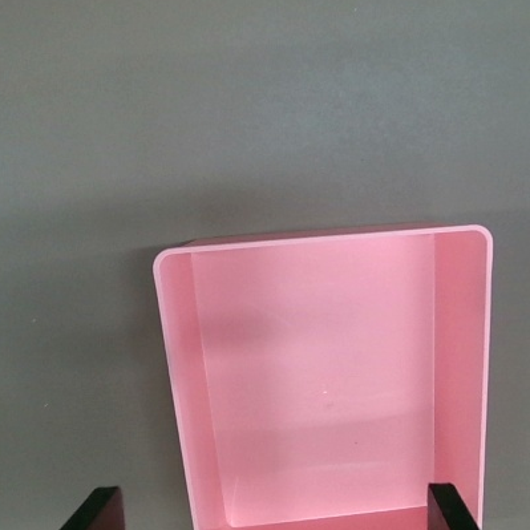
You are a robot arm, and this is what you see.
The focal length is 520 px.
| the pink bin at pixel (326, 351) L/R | right |
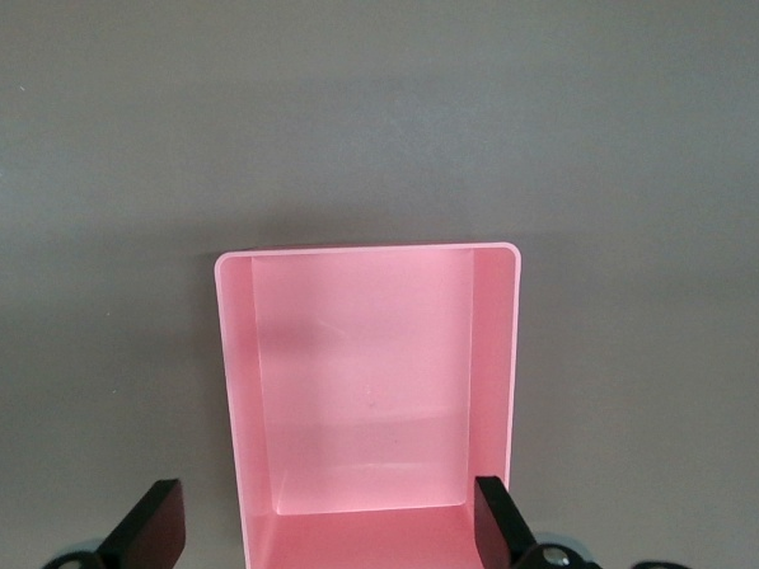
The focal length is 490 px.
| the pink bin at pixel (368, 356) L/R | right |
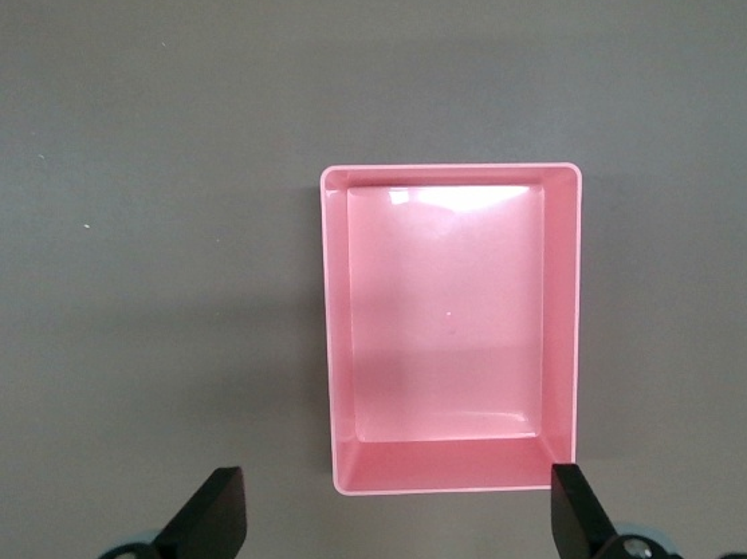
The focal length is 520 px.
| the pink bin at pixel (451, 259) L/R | right |
